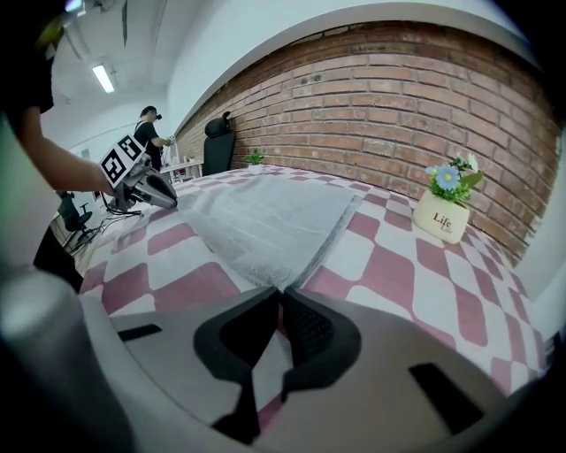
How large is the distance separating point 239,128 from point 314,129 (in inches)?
26.32

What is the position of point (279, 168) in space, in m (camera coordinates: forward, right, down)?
(0.701, -0.032, -0.302)

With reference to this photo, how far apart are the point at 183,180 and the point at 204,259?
1.80m

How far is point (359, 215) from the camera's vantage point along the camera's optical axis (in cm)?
25.5

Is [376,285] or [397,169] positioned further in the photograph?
[397,169]

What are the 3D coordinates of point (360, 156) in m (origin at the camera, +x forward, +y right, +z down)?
(0.459, 0.301, -0.269)

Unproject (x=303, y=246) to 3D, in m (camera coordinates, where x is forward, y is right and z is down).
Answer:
(0.168, 0.024, 0.029)

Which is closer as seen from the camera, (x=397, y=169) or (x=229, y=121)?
(x=397, y=169)

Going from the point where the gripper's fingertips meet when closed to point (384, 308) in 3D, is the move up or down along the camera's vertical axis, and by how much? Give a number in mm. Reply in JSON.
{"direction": "down", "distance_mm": 28}

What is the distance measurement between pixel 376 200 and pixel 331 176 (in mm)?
265

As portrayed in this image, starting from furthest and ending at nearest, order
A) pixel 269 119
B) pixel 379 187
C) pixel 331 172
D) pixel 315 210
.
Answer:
pixel 269 119
pixel 331 172
pixel 379 187
pixel 315 210

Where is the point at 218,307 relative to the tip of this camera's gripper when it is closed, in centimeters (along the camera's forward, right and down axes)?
(-3.8, -3.3, -0.2)

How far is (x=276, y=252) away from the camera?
0.16 m

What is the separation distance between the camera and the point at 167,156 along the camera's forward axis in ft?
9.04

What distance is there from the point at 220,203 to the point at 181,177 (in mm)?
1681

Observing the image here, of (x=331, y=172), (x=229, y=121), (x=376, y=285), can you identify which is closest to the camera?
(x=376, y=285)

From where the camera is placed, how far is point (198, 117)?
1.32 metres

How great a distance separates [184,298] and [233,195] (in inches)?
9.76

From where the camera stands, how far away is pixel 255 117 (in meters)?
0.73

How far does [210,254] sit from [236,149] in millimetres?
1110

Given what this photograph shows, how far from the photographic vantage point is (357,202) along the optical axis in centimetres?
31.0

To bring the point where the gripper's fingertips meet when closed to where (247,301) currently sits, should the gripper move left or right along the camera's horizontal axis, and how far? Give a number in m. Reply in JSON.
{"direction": "left", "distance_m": 0.018}

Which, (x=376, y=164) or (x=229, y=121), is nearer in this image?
(x=376, y=164)

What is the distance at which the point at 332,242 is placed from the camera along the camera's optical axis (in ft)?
0.59

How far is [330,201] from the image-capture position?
0.28 meters

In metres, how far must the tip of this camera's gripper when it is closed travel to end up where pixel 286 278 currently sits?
0.03

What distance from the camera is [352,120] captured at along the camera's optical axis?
1.365 ft
